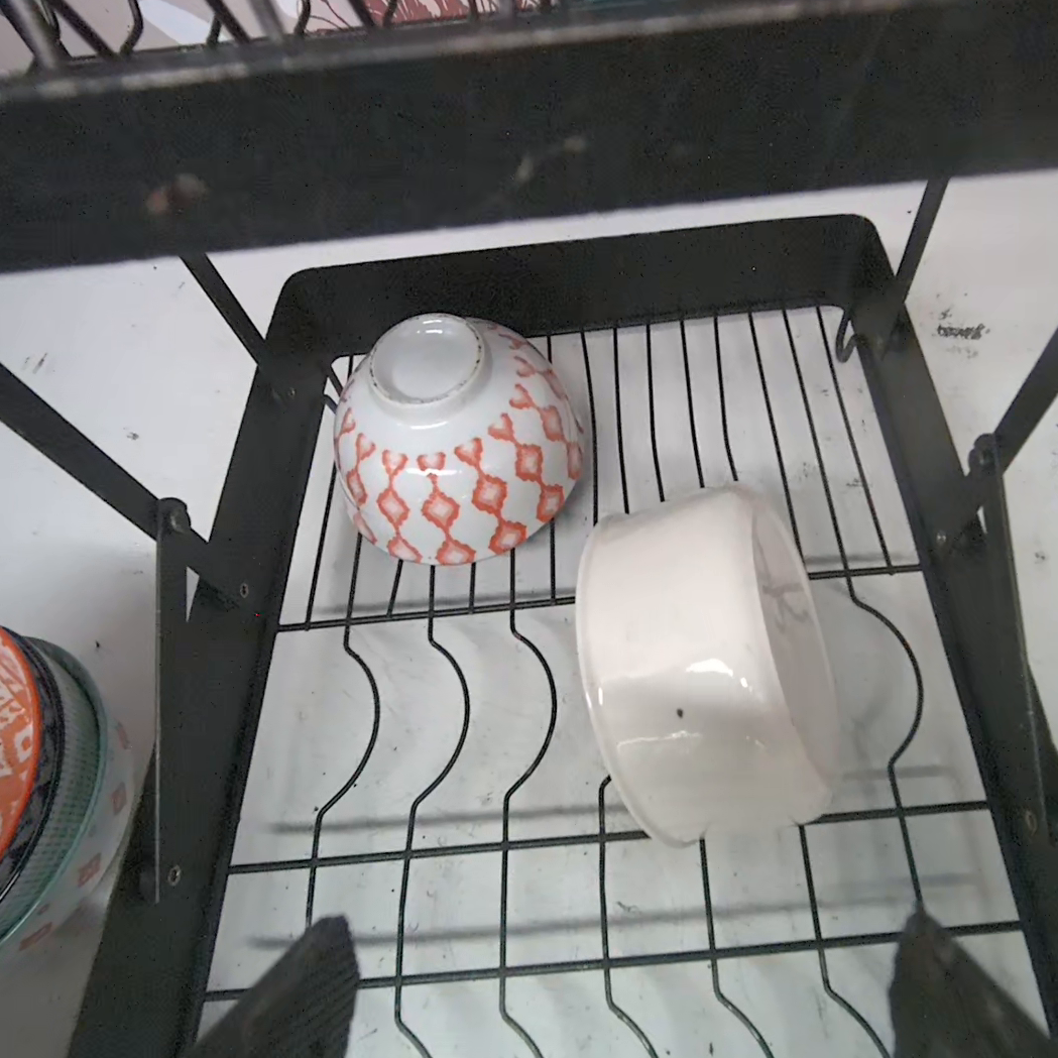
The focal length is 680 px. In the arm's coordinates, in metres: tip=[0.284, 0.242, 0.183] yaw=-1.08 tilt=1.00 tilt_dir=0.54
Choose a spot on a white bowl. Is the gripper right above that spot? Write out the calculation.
White bowl: at (704, 660)
Going straight down, the gripper lands at: (650, 969)
Gap right in the image ≈ 0.019 m
Gap up in the image ≈ 0.067 m
Image right, in the arm's axes = (cos(yaw), sin(yaw)) = (cos(-1.08), sin(-1.08)) = (0.471, -0.882)
Image up, in the arm's axes = (-sin(yaw), cos(yaw)) = (0.882, 0.471)
Move = gap right × image right + gap up × image up = 0.019 × (0.471, -0.882) + 0.067 × (0.882, 0.471) = (0.068, 0.015) m
Target = tip + move = (0.284, 0.242) + (0.068, 0.015) = (0.352, 0.257) m
Distance to move = √(0.068² + 0.015²) = 0.070 m
Lined up (within 0.02 m)? 0.070 ≥ 0.02, so no
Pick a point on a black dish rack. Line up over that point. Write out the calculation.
Black dish rack: at (260, 138)
Going straight down, the gripper lands at: (650, 969)
Gap right in the image ≈ -0.030 m
Gap up in the image ≈ 0.064 m
Image right, in the arm's axes = (cos(yaw), sin(yaw)) = (cos(-1.08), sin(-1.08)) = (0.471, -0.882)
Image up, in the arm's axes = (-sin(yaw), cos(yaw)) = (0.882, 0.471)
Move = gap right × image right + gap up × image up = -0.030 × (0.471, -0.882) + 0.064 × (0.882, 0.471) = (0.042, 0.057) m
Target = tip + move = (0.284, 0.242) + (0.042, 0.057) = (0.326, 0.299) m
Distance to move = √(0.042² + 0.057²) = 0.071 m
Lined up already (within 0.02 m)? 0.071 ≥ 0.02, so no
